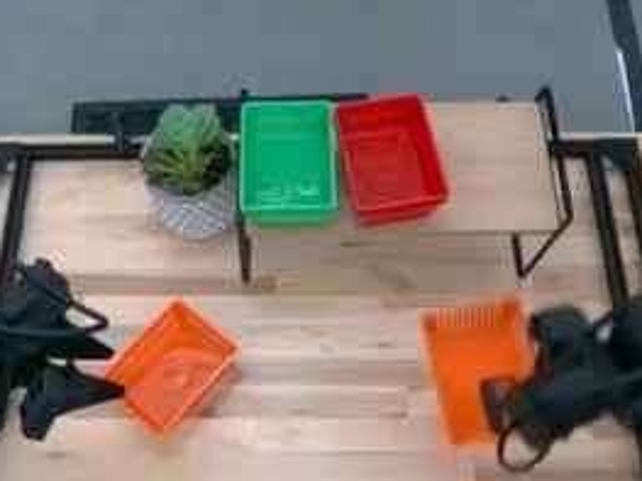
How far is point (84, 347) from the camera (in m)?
0.77
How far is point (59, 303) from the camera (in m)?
0.67
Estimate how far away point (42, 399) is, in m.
0.63
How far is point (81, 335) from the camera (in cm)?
76.2
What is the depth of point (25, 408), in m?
0.65
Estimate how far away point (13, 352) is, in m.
0.68
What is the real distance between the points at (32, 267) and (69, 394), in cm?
12.7
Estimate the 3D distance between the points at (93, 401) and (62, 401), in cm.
8.2
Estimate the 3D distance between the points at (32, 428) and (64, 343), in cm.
13.3
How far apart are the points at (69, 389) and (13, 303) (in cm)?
9.6
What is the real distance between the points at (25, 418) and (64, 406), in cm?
3.3
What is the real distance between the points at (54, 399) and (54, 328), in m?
0.13
